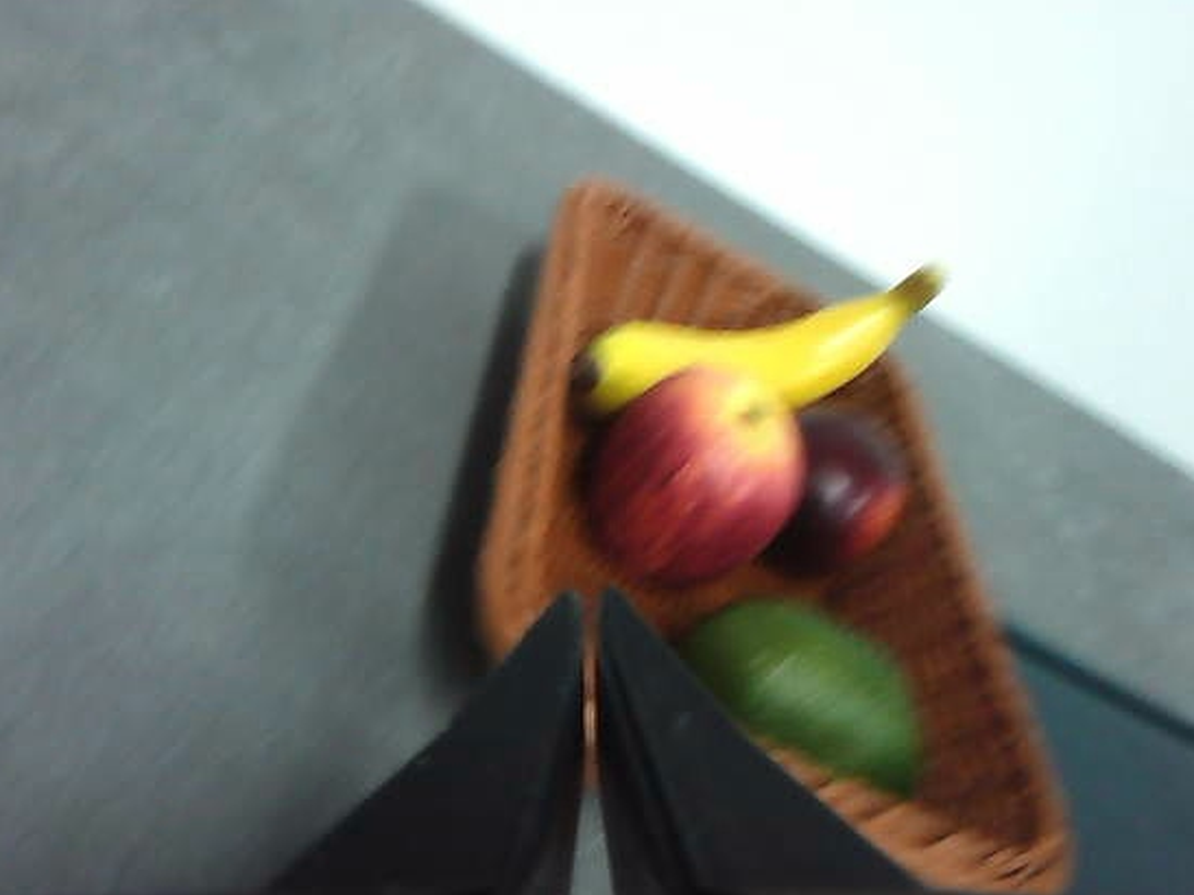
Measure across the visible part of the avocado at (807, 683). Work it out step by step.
True size ≈ 7.5 cm
Endpoints: (699, 623), (922, 748)
Apparent size = √((922 − 699)² + (748 − 623)²) = 256 px
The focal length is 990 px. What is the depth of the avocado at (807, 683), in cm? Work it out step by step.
Depth = focal length × true size / apparent size = 990 × 7.5 / 256 = 29.0 cm
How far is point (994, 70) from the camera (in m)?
0.699
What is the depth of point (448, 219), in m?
0.509
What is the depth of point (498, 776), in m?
0.081
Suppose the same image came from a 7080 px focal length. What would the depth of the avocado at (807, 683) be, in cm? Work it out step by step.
Depth = focal length × true size / apparent size = 7080 × 7.5 / 256 = 207.4 cm
